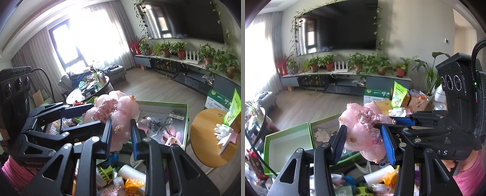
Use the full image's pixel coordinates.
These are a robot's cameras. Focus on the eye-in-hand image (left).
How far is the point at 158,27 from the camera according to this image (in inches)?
51.10

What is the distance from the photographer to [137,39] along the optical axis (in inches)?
79.78

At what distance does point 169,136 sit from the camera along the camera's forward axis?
0.267 meters

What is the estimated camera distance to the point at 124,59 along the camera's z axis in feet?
8.353

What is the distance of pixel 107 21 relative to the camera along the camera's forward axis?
1.939 m

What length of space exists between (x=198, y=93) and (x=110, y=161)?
142.6 cm

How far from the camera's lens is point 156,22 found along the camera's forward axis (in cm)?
123.6

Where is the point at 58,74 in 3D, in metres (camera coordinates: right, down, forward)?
(-1.720, -0.654, 2.071)

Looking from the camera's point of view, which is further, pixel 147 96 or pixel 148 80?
pixel 148 80

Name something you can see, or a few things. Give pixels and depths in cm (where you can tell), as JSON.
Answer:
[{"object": "round wooden table", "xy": [201, 145]}, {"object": "open box", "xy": [185, 120]}, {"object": "glass coffee table", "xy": [72, 96]}, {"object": "flower-shaped cushion", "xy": [114, 114], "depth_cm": 11.2}]

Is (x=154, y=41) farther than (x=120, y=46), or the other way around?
(x=120, y=46)

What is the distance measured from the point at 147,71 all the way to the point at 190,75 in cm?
118.5

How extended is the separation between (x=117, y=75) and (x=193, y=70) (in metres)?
1.554

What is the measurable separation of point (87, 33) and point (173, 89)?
251.8 centimetres

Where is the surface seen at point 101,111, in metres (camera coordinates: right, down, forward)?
(-0.026, 0.018, 0.121)

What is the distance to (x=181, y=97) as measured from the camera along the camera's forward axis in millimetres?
1108

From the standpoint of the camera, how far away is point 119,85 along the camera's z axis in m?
2.052
